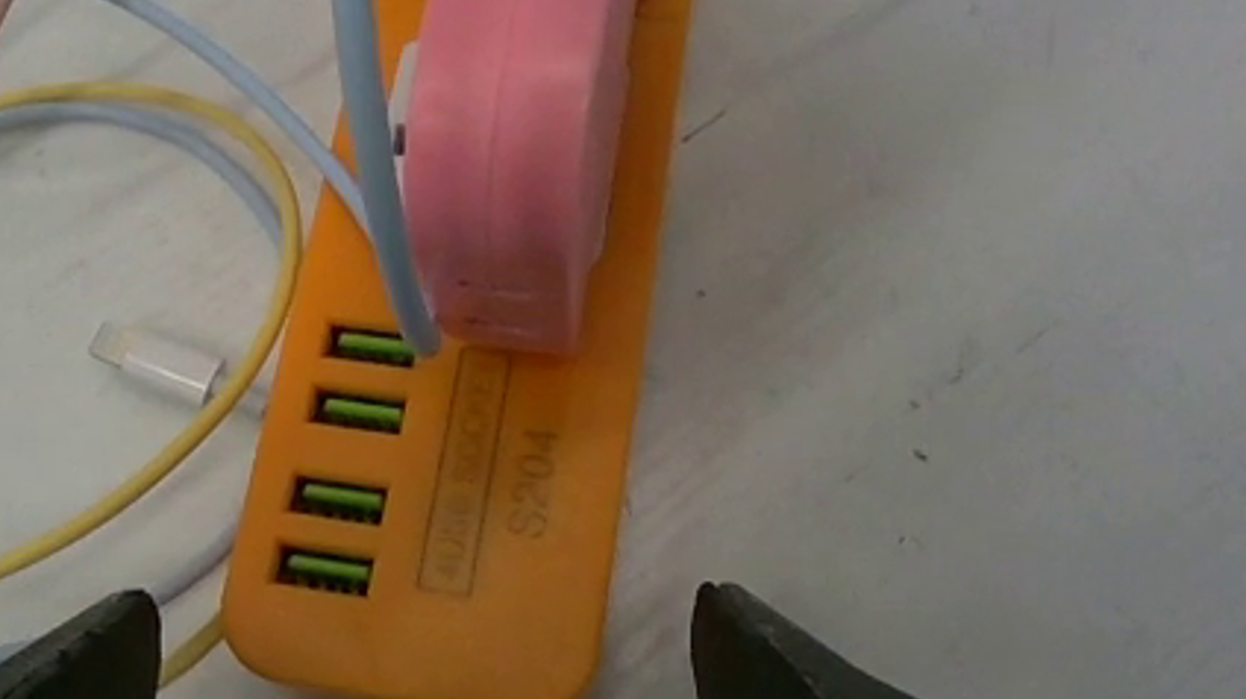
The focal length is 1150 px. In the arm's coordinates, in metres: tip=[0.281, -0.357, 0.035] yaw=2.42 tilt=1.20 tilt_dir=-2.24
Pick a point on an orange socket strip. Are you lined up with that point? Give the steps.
Orange socket strip: pixel (536, 565)
Going straight down, the gripper lands at: (428, 615)
Error right in the picture ≈ 0.014 m
Error up in the picture ≈ 0.005 m
Picture right, in the arm's axes = (cos(yaw), sin(yaw)) = (cos(2.42), sin(2.42)) = (-0.751, 0.661)
Picture up, in the arm's axes = (-sin(yaw), cos(yaw)) = (-0.661, -0.751)
Move = error right × picture right + error up × picture up = 0.014 × (-0.751, 0.661) + 0.005 × (-0.661, -0.751) = (-0.014, 0.005) m
Goal = tip + move = (0.281, -0.357) + (-0.014, 0.005) = (0.267, -0.352) m
Distance to move = √((-0.014)² + 0.005²) = 0.015 m
Lined up (within 0.02 m)? 0.015 < 0.02, so yes
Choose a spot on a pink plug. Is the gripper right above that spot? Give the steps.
Pink plug: pixel (536, 33)
Going straight down, the gripper lands at: (428, 615)
Error right in the picture ≈ 0.018 m
Error up in the picture ≈ 0.041 m
Picture right, in the arm's axes = (cos(yaw), sin(yaw)) = (cos(2.42), sin(2.42)) = (-0.751, 0.661)
Picture up, in the arm's axes = (-sin(yaw), cos(yaw)) = (-0.661, -0.751)
Move = error right × picture right + error up × picture up = 0.018 × (-0.751, 0.661) + 0.041 × (-0.661, -0.751) = (-0.041, -0.019) m
Goal = tip + move = (0.281, -0.357) + (-0.041, -0.019) = (0.240, -0.376) m
Distance to move = √((-0.041)² + (-0.019)²) = 0.045 m
Lined up (within 0.02 m)? 0.045 ≥ 0.02, so no
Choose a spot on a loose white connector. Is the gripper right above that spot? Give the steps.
Loose white connector: pixel (157, 359)
Going straight down, the gripper lands at: (428, 615)
Error right in the picture ≈ -0.049 m
Error up in the picture ≈ 0.046 m
Picture right, in the arm's axes = (cos(yaw), sin(yaw)) = (cos(2.42), sin(2.42)) = (-0.751, 0.661)
Picture up, in the arm's axes = (-sin(yaw), cos(yaw)) = (-0.661, -0.751)
Move = error right × picture right + error up × picture up = -0.049 × (-0.751, 0.661) + 0.046 × (-0.661, -0.751) = (0.006, -0.067) m
Goal = tip + move = (0.281, -0.357) + (0.006, -0.067) = (0.287, -0.424) m
Distance to move = √(0.006² + (-0.067)²) = 0.067 m
Lined up (within 0.02 m)? 0.067 ≥ 0.02, so no
